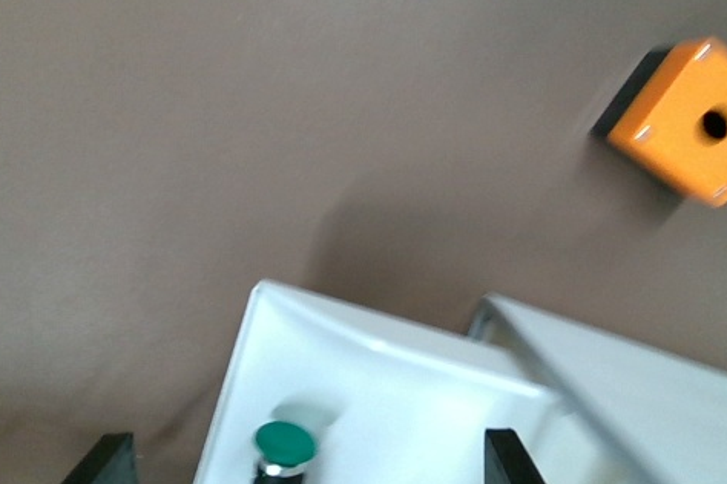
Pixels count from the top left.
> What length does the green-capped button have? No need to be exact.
4 centimetres
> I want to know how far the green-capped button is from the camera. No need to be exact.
34 centimetres
